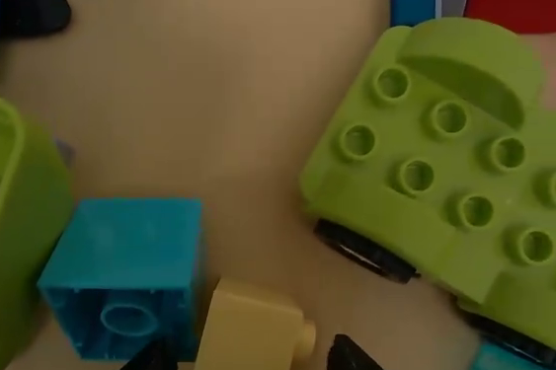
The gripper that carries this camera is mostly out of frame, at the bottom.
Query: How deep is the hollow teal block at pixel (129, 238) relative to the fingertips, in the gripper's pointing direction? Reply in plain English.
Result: Close to 1.0 centimeters.
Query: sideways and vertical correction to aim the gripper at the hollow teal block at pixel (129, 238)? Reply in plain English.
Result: About 2.9 centimeters to the left and 2.8 centimeters up.
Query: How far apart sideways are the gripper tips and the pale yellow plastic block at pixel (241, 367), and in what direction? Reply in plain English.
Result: From here, 0.2 centimeters to the left.
